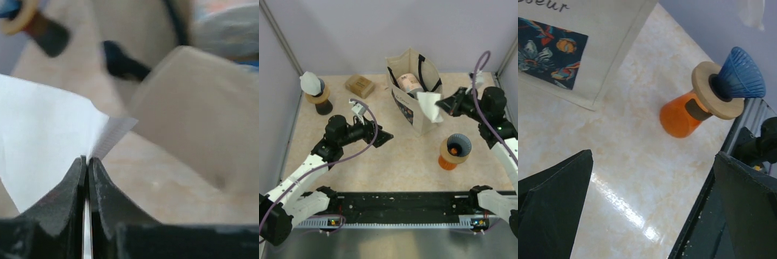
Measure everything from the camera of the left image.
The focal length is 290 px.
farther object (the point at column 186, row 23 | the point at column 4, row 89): point at column 186, row 23
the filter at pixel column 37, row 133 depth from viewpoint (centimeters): 14.7
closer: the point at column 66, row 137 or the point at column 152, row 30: point at column 66, row 137
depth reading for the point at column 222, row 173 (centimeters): 38.1
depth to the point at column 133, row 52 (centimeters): 31.9
